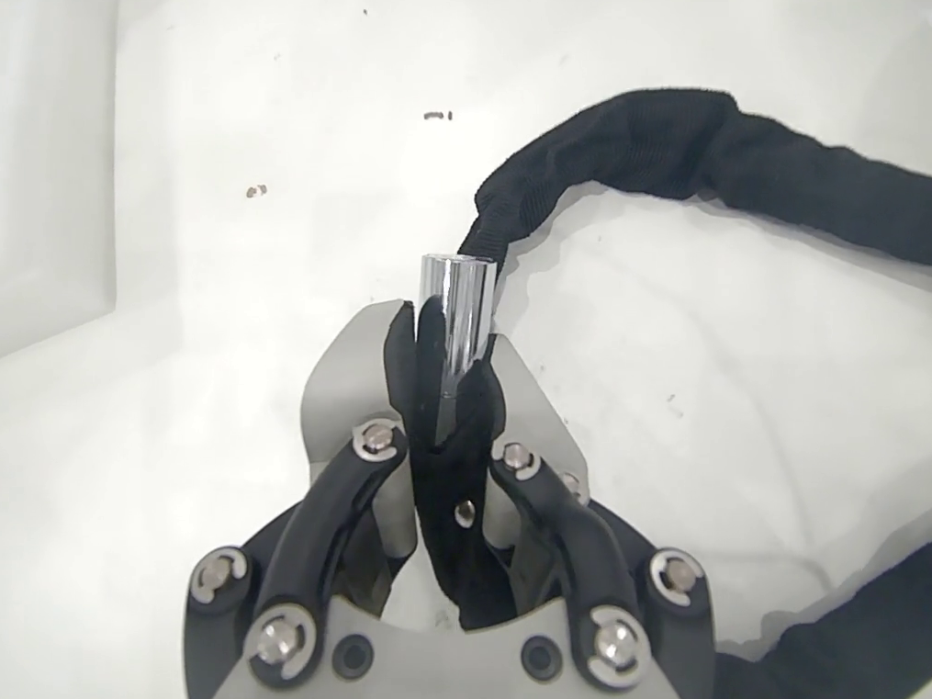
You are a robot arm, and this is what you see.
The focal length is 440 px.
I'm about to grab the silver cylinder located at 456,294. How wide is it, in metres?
0.017 metres.
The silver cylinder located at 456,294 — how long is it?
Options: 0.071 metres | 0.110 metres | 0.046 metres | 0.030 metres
0.046 metres
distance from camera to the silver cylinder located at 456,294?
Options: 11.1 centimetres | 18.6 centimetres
11.1 centimetres
